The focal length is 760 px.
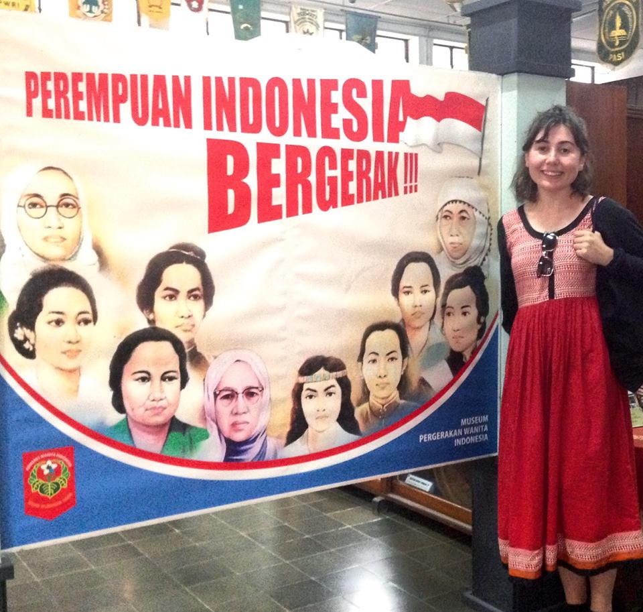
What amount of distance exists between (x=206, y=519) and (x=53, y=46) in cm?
254

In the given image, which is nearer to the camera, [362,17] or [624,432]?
[624,432]

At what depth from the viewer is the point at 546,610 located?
265 centimetres

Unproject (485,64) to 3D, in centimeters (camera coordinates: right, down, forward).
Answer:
(55, -81, 256)

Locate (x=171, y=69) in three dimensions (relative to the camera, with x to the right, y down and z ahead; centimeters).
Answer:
(-38, -59, 192)

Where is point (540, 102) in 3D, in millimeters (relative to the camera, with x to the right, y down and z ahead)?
(720, -669, 2518)

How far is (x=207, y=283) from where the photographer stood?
6.57 ft

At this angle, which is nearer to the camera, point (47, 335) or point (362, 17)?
point (47, 335)

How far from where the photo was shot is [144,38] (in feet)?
6.15

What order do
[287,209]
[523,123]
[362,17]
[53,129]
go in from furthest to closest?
[362,17] > [523,123] > [287,209] > [53,129]

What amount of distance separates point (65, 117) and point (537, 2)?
157 centimetres

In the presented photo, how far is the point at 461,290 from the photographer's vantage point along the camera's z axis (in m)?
2.46

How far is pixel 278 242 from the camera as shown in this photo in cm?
211

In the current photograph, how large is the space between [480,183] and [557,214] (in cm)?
34

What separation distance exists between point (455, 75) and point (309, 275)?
32.1 inches

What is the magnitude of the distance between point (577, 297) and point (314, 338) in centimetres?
76

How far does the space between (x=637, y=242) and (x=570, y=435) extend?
0.57 meters

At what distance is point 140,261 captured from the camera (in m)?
1.90

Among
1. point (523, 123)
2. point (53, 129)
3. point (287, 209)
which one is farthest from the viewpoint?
point (523, 123)

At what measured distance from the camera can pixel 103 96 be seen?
183 cm

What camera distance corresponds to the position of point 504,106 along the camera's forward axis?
251cm

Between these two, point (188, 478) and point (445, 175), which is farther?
point (445, 175)

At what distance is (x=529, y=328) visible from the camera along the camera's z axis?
2.22 meters
